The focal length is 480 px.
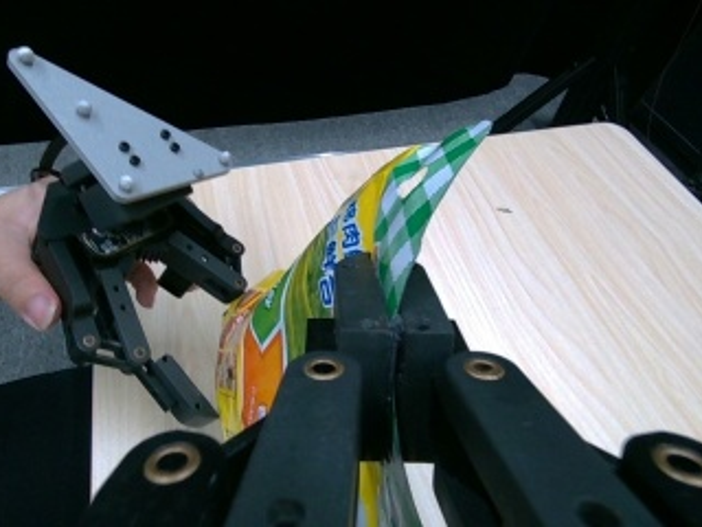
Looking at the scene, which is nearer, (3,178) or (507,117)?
(3,178)

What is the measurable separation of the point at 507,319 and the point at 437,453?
0.340 metres

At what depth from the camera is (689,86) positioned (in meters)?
1.299

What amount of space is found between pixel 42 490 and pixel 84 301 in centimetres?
24.4

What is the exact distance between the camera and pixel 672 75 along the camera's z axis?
131.1 centimetres

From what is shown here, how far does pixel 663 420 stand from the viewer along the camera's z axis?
0.359 metres

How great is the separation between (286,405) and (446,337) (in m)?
0.030

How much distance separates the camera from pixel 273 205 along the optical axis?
17.73 inches

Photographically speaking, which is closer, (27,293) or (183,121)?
(27,293)

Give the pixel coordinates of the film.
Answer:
(354, 242)

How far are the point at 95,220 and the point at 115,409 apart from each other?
17.0 centimetres

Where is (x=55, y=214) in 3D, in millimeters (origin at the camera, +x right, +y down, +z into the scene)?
(-133, -22, 209)

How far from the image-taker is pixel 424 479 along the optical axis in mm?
315

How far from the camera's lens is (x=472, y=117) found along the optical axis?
1.521 meters

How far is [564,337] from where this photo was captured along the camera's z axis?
394mm

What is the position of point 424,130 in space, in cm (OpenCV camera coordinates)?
(22.1, -40.2, 145.3)

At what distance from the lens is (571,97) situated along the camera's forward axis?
145.8cm
